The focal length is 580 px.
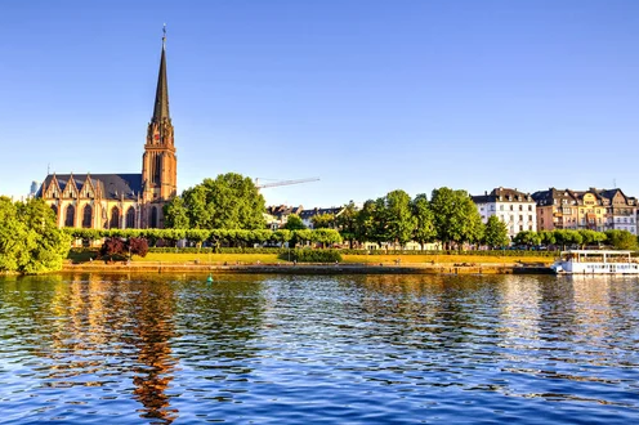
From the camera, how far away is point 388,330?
113ft

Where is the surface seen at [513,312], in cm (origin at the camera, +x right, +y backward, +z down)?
(1497, -4510, 772)

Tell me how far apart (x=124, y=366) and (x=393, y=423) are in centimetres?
1242

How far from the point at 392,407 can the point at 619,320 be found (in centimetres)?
3006

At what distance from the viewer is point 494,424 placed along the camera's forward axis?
1610 centimetres

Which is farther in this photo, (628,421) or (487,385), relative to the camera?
(487,385)

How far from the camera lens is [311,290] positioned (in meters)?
66.4

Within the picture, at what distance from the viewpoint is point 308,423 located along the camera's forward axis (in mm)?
15992

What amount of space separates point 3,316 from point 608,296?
56227 millimetres

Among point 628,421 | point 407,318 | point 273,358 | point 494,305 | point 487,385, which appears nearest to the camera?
point 628,421

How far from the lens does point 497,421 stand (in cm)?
1635

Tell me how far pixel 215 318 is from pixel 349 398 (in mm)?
22316

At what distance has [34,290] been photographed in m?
60.0

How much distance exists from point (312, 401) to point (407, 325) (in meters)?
19.6

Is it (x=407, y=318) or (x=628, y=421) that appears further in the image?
(x=407, y=318)

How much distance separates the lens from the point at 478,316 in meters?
42.1

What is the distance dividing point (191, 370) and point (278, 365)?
11.6 ft

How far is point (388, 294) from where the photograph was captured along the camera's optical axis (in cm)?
6164

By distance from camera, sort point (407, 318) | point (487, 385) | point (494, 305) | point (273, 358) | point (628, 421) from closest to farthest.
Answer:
point (628, 421) < point (487, 385) < point (273, 358) < point (407, 318) < point (494, 305)

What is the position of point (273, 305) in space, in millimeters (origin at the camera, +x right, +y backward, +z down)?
(-3805, -48266, 7771)

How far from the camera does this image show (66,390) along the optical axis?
19.4m

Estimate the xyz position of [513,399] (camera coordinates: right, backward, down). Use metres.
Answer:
(6.20, -18.76, 6.00)

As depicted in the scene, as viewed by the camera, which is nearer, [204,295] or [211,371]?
[211,371]
